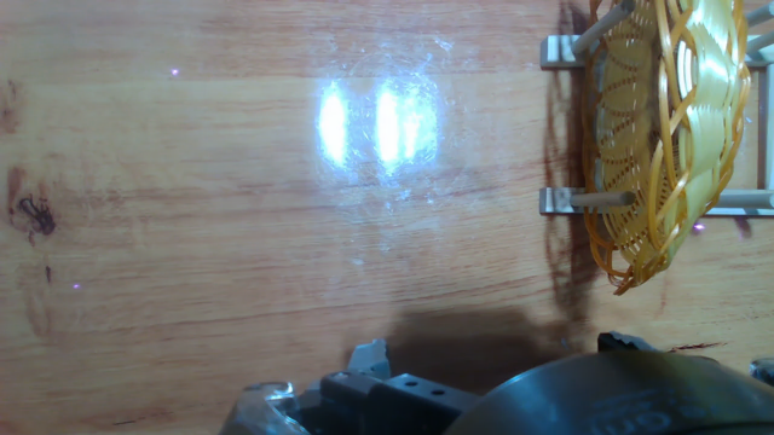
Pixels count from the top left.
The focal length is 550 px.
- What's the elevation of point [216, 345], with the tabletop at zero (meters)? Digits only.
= 0.000
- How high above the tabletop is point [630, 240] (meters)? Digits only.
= 0.082
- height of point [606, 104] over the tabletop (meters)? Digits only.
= 0.026
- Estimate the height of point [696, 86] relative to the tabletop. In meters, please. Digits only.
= 0.206
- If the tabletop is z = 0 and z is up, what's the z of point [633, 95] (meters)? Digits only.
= 0.054
